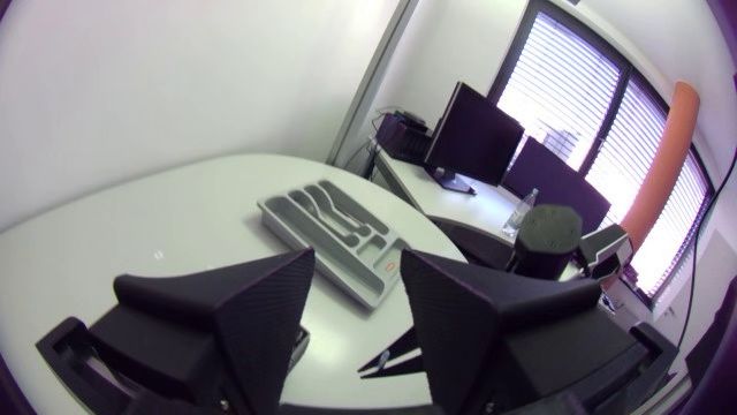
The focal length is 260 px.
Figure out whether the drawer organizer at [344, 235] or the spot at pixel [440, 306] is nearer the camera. the spot at pixel [440, 306]
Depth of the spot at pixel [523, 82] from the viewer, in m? 1.828m
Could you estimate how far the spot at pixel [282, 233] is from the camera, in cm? 57.2cm
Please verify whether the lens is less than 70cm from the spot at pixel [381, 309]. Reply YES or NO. YES
